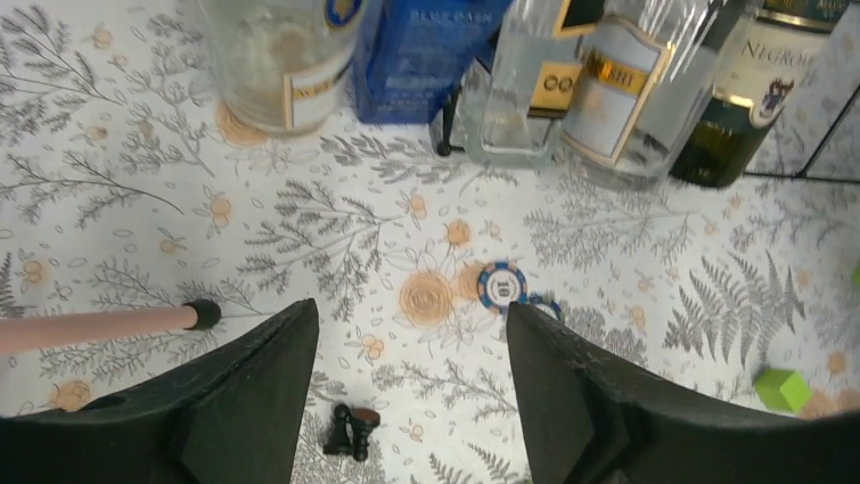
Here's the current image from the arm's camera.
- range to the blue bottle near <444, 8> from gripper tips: 0.16 m
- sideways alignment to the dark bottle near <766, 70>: 0.23 m right
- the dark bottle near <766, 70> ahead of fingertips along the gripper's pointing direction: 0.22 m
